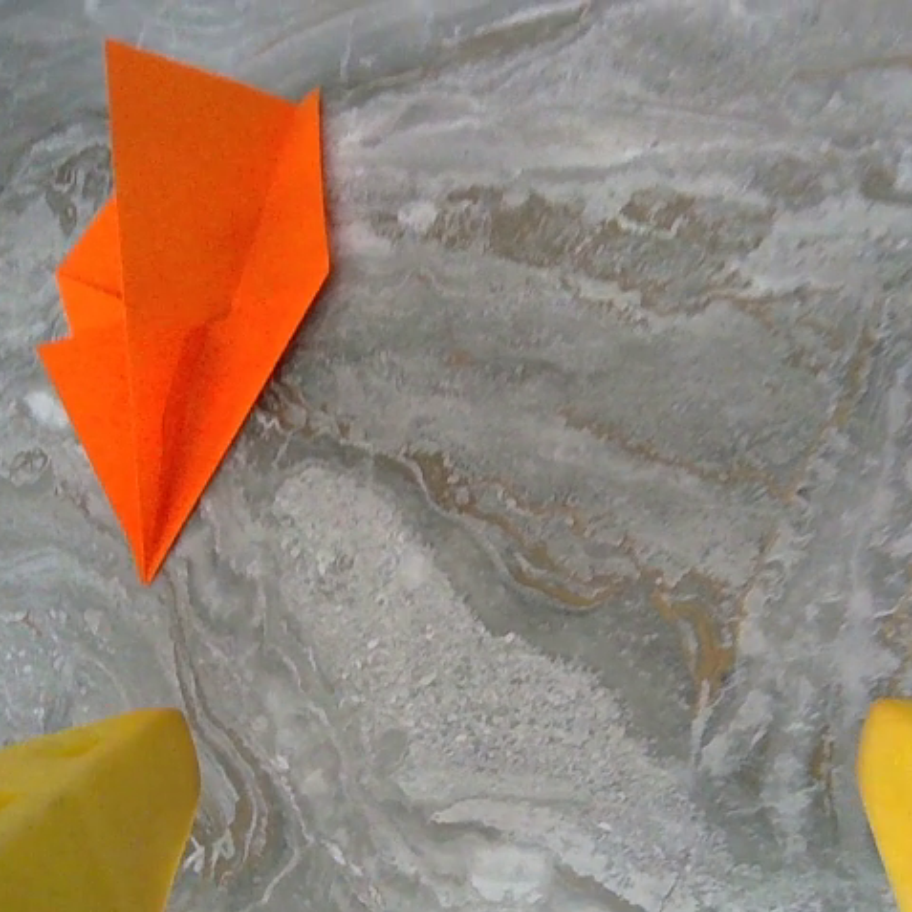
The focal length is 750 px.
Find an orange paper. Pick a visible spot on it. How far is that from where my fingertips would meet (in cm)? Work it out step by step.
Where the fingertips would meet: at (529, 742), depth ~ 9.3 cm
Orange paper: at (194, 278), depth ~ 28.6 cm
Ahead = object depth - fingertip depth = 28.6 - 9.3 = 19.3 cm
Right of the fingertips ~ -12.7 cm
Down from the fingertips ~ -10.5 cm
Total distance = sqrt(ahead**2 + right**2 + down**2) = sqrt(19.3**2 + (-12.7)**2 + (-10.5)**2) = 25.4 cm
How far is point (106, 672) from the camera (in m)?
0.275
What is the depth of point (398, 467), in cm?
25.6
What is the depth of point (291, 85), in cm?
33.0
